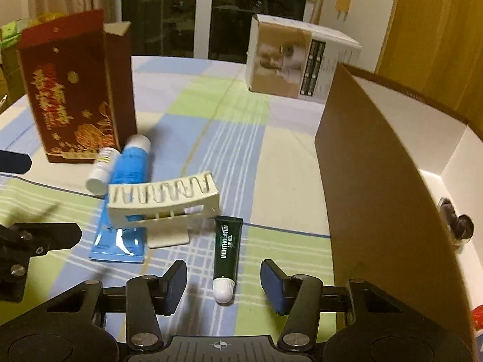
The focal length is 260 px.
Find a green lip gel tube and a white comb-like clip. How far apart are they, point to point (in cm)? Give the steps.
Green lip gel tube: pixel (227, 226), depth ≈ 19.5 cm
White comb-like clip: pixel (167, 205), depth ≈ 18.8 cm
Difference in the image plane ≈ 4.7 cm
Depth difference = 19.5 - 18.8 = 0.7 cm
Straight-line distance = √(difference in the image plane² + depth difference²) = √(4.7² + 0.7²) = 4.8 cm
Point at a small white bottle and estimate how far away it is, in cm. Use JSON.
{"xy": [98, 180], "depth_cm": 22.8}
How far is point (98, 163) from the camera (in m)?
0.238
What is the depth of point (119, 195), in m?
0.186
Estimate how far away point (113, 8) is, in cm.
122.8
